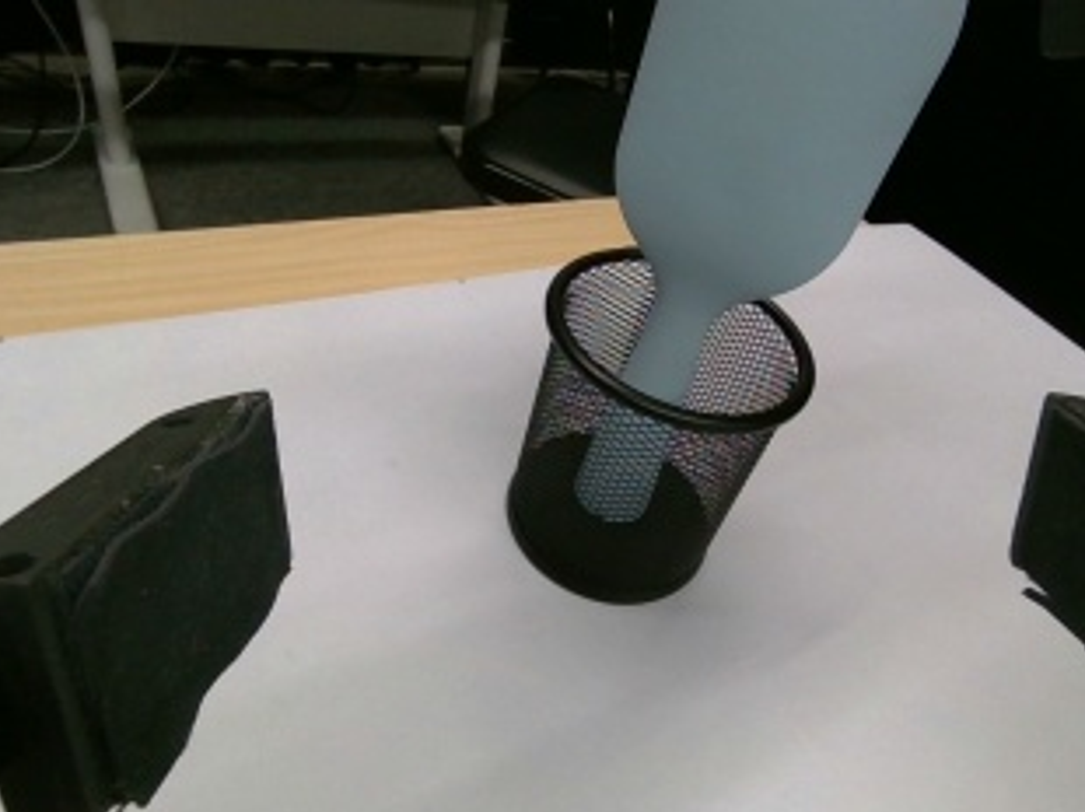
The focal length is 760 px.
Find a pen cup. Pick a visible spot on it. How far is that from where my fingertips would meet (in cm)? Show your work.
Where the fingertips would meet: pixel (669, 433), depth: about 11.2 cm
Pen cup: pixel (621, 561), depth: about 26.7 cm
Forward = object depth - fingertip depth = 26.7 - 11.2 = 15.5 cm
Right of the fingertips: about -0.3 cm
Down from the fingertips: about 4.8 cm
Total distance = sqrt(forward^2 + right^2 + down^2) = sqrt(15.5^2 + (-0.3)^2 + 4.8^2) = 16.2 cm
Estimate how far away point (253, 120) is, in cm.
173.0
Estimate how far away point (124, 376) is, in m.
0.301
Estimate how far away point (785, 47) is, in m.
0.182
